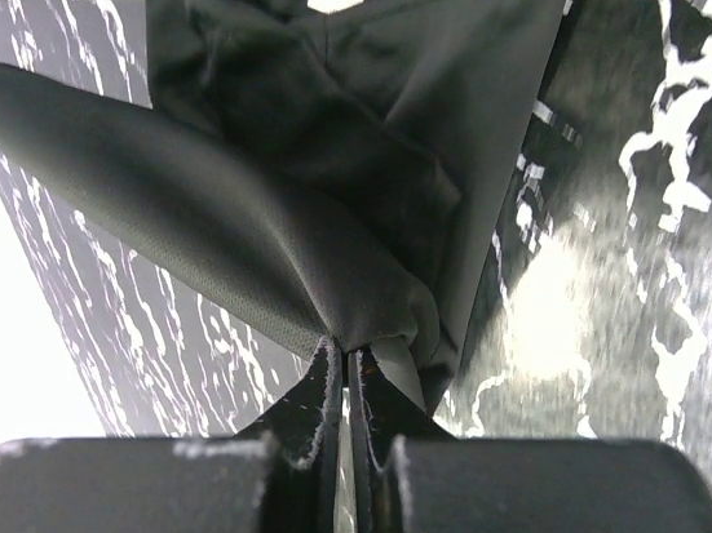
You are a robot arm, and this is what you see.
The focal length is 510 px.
> Which is more close to camera, pixel [331, 145] or pixel [561, 234]?
Pixel [561, 234].
> Give me the range from the camera to the cloth seen at [321, 161].
~254 millimetres.
> Who is nearer to the camera, pixel [1, 372] or pixel [94, 123]?
Pixel [94, 123].
> Would you say pixel [605, 45] sits under 80 millimetres away from the camera?
No.
> Quick one: depth of pixel [451, 392]?
~276 millimetres.
> How far away does pixel [486, 270] sit from the point where this was shot?
~233 millimetres.
